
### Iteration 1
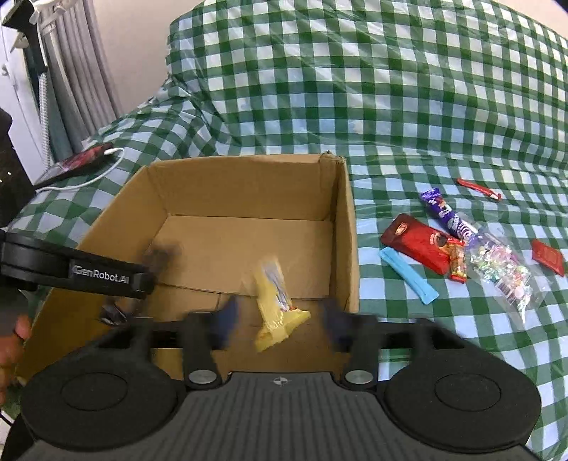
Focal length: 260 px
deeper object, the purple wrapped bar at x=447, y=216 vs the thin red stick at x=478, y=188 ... The thin red stick.
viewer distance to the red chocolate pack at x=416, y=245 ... 0.344 meters.
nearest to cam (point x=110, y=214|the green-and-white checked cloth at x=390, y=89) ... Point x=110, y=214.

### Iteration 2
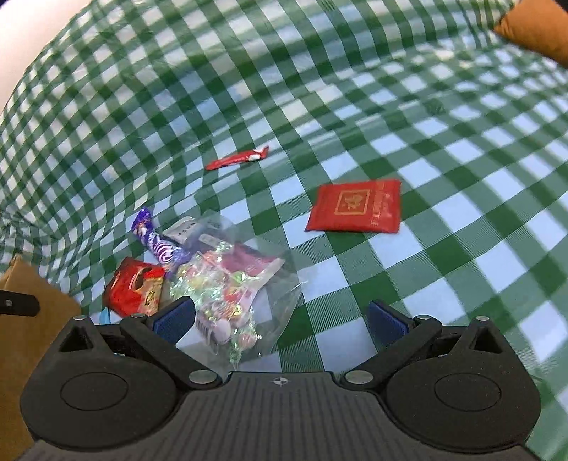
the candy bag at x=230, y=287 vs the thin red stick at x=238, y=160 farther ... The thin red stick.

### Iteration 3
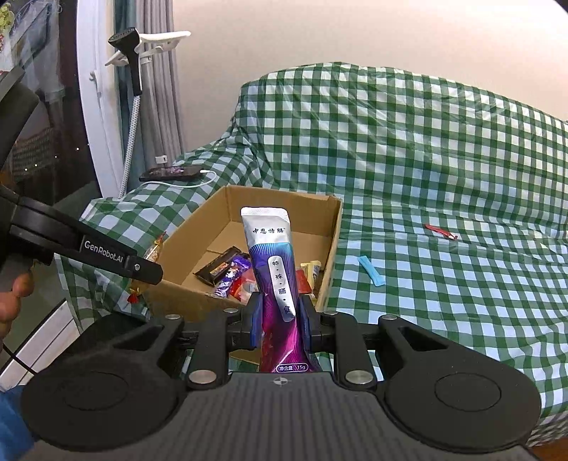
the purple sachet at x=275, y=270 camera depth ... 0.132 meters.
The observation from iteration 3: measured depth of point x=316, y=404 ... 0.048 meters.
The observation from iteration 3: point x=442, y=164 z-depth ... 0.676 meters.
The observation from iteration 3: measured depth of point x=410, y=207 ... 0.750 meters.
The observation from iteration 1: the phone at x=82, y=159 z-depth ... 0.308 meters.
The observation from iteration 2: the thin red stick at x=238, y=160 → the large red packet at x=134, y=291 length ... 0.213 meters.
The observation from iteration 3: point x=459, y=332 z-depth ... 0.376 meters.
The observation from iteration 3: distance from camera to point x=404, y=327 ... 0.082 meters.
